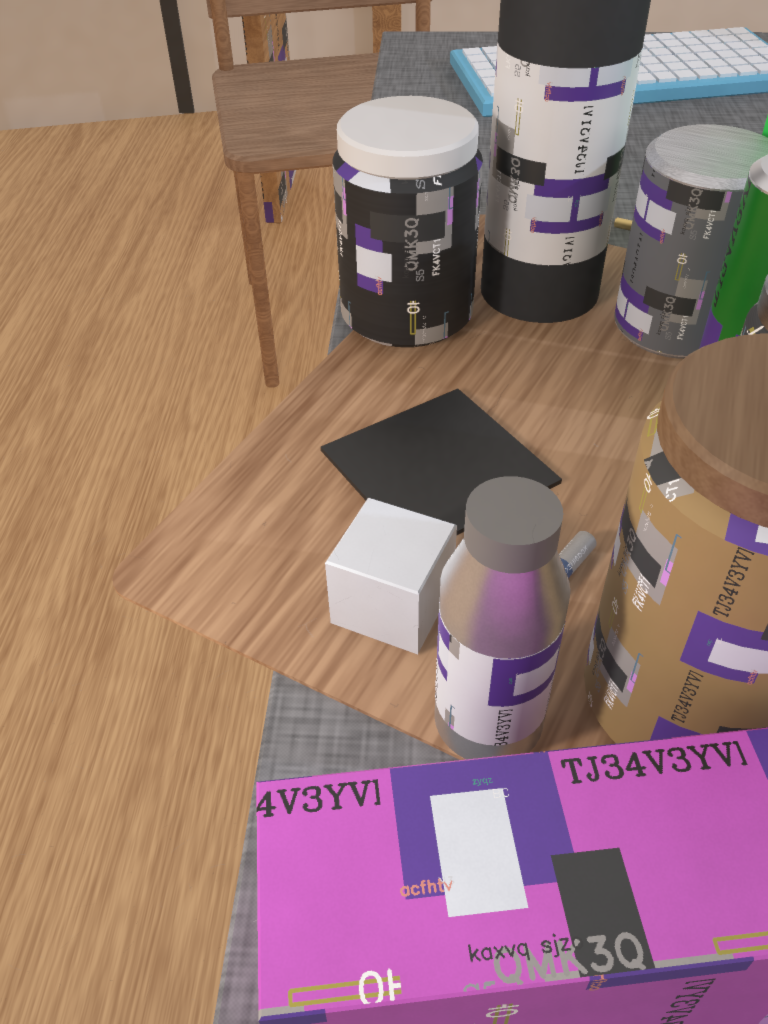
### What distance separates the tile near column 434, row 457 from the camera?
Looks like 46.9 cm.

### Relative to the camera, is point column 137, row 448 nearer than the can near column 682, row 234?
No.

### farther from camera: the jar near column 407, row 218 than the block near column 389, row 574?
Yes.

### How far is point column 433, row 329 from where the picture was taken?
Its depth is about 53.0 cm.

### Give the depth of point column 408, row 190 relative to the camera.
Close to 46.7 cm.

### Find the depth of point column 724, row 905.
Approximately 24.4 cm.

### In the actual world, the tile near column 434, row 457 is how far from the block near column 389, row 574?
Estimated: 12.1 cm.

